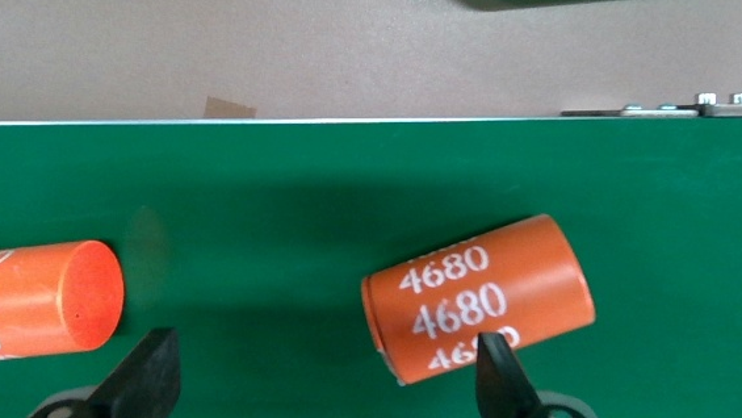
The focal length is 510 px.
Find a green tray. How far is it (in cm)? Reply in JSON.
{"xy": [247, 229], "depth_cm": 22.6}
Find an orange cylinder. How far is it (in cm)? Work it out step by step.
Pixel: (512, 281)
Edge pixels: (371, 334), (578, 265)
Size in pixels = sqrt((578 - 371)^2 + (334 - 265)^2) = 218 px
Physical size ≈ 8.3 cm
Distance = focal length * physical size / size in pixels = 510 * 8.3 / 218 = 19.4 cm
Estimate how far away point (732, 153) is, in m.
0.212
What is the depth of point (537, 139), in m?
0.215
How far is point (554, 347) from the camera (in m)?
0.223
